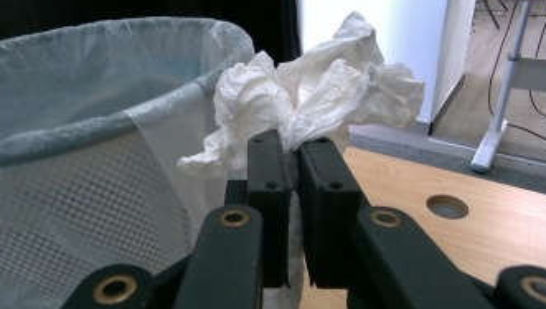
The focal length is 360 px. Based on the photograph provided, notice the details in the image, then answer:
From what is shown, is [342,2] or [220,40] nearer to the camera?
[220,40]

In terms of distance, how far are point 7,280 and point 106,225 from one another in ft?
0.160

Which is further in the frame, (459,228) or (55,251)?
(459,228)

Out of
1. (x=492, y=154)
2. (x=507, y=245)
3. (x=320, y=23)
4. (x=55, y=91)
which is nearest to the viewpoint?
(x=55, y=91)

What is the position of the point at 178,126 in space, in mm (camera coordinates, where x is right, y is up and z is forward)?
(-41, 12, 153)

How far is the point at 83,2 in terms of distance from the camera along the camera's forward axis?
126.8 cm

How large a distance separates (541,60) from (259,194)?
194.2 cm

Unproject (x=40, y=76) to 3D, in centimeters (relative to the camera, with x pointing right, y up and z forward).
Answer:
(-20.6, 6.9, 30.5)

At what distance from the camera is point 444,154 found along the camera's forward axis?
180.9 cm

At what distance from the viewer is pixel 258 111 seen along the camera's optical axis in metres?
0.102

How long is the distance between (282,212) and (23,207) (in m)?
0.121

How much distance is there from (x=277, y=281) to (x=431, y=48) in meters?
1.832

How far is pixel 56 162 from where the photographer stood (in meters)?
0.135

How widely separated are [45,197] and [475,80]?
2.781m

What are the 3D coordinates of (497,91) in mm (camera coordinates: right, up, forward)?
(1391, 392, 2266)

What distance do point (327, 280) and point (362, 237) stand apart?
0.018 meters

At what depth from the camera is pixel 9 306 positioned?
6.34 inches

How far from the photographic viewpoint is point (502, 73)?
2507mm

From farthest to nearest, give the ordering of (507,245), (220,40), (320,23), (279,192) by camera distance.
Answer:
(320,23)
(507,245)
(220,40)
(279,192)

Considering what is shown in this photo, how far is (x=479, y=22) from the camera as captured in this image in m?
3.530

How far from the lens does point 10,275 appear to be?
6.07 inches

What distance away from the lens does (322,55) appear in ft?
0.360

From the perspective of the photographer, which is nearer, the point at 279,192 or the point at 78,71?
the point at 279,192
